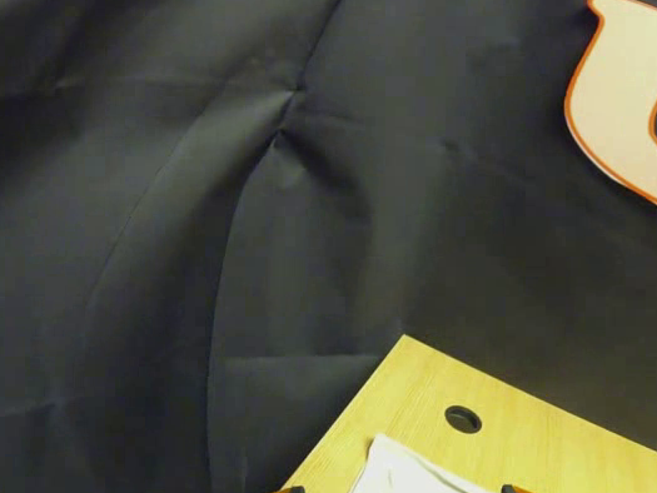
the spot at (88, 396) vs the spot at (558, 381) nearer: the spot at (88, 396)
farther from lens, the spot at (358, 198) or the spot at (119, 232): the spot at (358, 198)
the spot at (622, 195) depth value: 385 mm
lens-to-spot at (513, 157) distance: 442 mm
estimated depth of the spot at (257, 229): 489 mm
